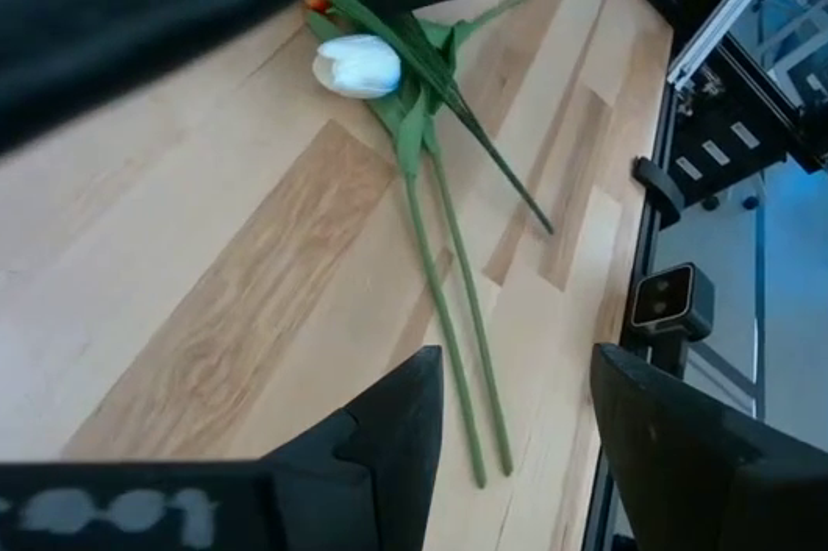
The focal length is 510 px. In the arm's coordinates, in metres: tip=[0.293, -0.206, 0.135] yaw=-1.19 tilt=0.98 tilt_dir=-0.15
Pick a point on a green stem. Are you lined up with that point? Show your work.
Green stem: pixel (408, 180)
Going straight down, the gripper lands at: (297, 444)
Gap right in the image: about 0.038 m
Gap up in the image: about 0.147 m
Image right, in the arm's axes = (cos(yaw), sin(yaw)) = (cos(-1.19), sin(-1.19)) = (0.372, -0.928)
Image up, in the arm's axes = (-sin(yaw), cos(yaw)) = (0.928, 0.372)
Move = gap right * image right + gap up * image up = 0.038 * (0.372, -0.928) + 0.147 * (0.928, 0.372) = (0.151, 0.019) m
New position = tip + move = (0.293, -0.206) + (0.151, 0.019) = (0.444, -0.187) m
Distance to move = sqrt(0.151^2 + 0.019^2) = 0.152 m
Lined up (within 0.02 m)? 0.152 >= 0.02, so no
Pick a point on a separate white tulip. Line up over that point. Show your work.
Separate white tulip: pixel (356, 63)
Going straight down, the gripper lands at: (297, 444)
Gap right in the image: about -0.011 m, ignoring height (the point only appears right of the landing spot because of the viewpoint)
Gap up in the image: about 0.183 m
Image right, in the arm's axes = (cos(yaw), sin(yaw)) = (cos(-1.19), sin(-1.19)) = (0.372, -0.928)
Image up, in the arm's axes = (-sin(yaw), cos(yaw)) = (0.928, 0.372)
Move = gap right * image right + gap up * image up = -0.011 * (0.372, -0.928) + 0.183 * (0.928, 0.372) = (0.166, 0.078) m
New position = tip + move = (0.293, -0.206) + (0.166, 0.078) = (0.459, -0.128) m
Distance to move = sqrt(0.166^2 + 0.078^2) = 0.183 m
Lined up before moving (within 0.02 m)? 0.183 >= 0.02, so no
